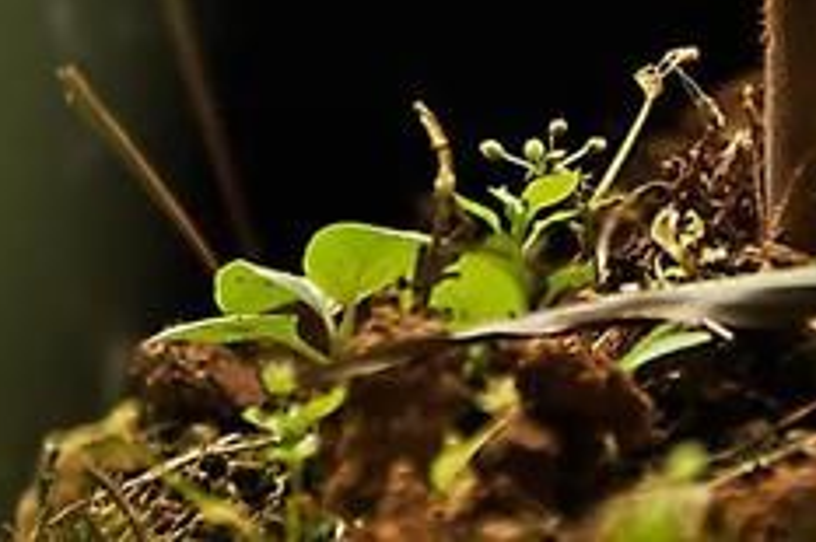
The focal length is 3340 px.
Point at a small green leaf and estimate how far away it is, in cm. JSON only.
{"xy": [246, 333], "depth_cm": 53.9}
